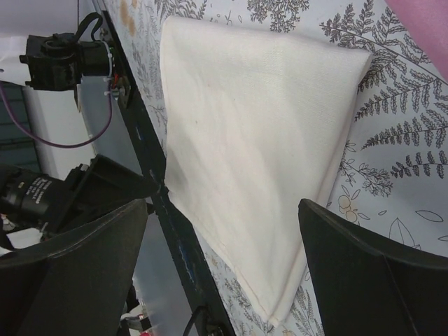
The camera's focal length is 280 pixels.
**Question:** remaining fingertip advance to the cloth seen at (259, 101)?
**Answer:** roughly 4.1 inches

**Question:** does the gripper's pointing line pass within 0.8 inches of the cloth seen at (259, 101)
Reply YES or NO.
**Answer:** NO

